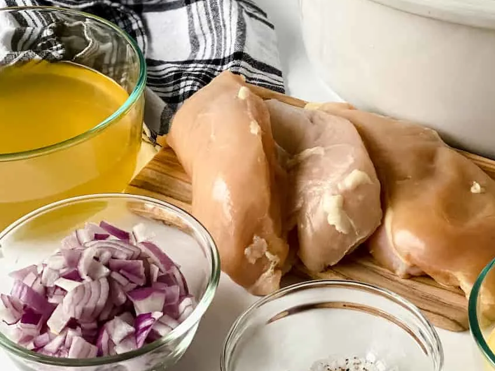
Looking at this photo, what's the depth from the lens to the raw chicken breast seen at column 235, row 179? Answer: I'd say 897 mm.
